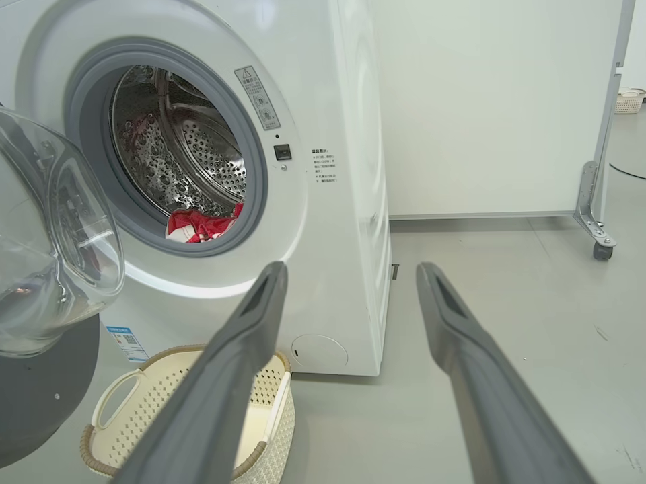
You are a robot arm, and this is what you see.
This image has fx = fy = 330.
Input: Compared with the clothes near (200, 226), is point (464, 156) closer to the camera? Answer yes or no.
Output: No
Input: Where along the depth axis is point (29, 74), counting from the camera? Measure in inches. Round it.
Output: 19
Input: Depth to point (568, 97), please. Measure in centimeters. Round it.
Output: 80
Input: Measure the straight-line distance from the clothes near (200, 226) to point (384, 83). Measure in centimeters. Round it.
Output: 62
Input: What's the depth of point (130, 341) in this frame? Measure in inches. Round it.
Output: 28
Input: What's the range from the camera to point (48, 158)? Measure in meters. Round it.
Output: 0.36
